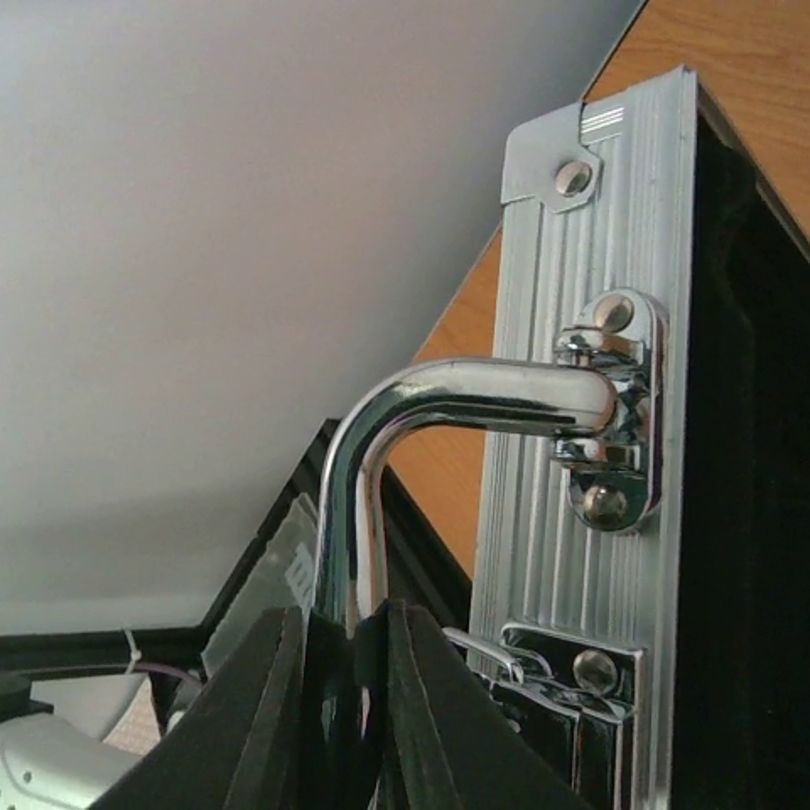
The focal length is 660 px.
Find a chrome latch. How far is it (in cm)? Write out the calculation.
Location: (616, 336)
Edge pixels: (607, 530), (611, 291)
Size in the image = √((611 − 607)² + (530 − 291)²) = 239 px
Actual size ≈ 3.5 cm
Distance = focal length × actual size ÷ size in the image = 660 × 3.5 ÷ 239 = 9.7 cm
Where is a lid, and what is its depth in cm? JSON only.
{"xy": [118, 243], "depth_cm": 39.5}
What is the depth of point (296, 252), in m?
0.45
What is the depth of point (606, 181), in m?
0.10
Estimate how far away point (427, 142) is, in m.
0.44
